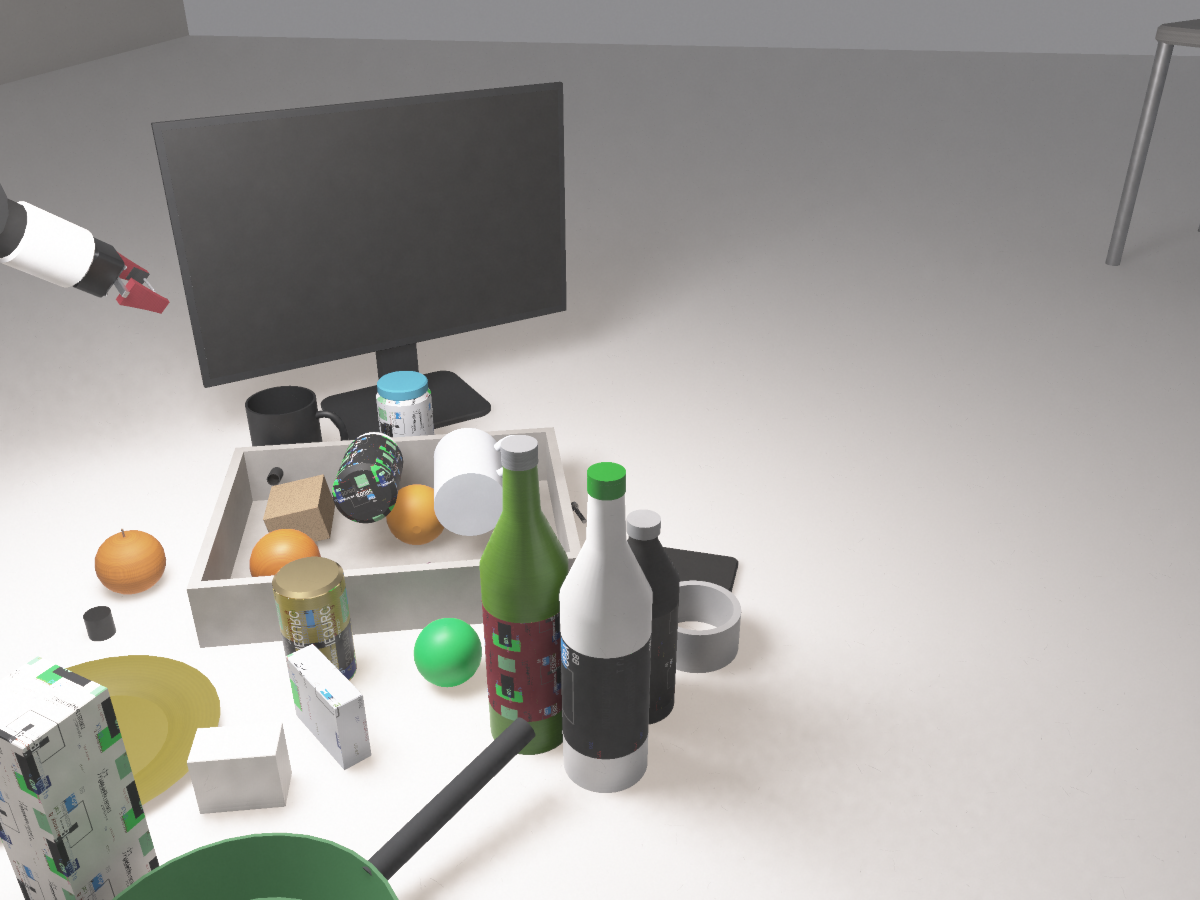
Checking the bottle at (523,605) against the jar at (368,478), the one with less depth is the bottle.
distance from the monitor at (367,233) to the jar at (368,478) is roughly 43cm
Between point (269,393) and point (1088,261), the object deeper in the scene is point (1088,261).
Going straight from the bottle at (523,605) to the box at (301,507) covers 45cm.
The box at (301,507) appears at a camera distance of 122cm.
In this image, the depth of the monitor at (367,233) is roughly 142cm.
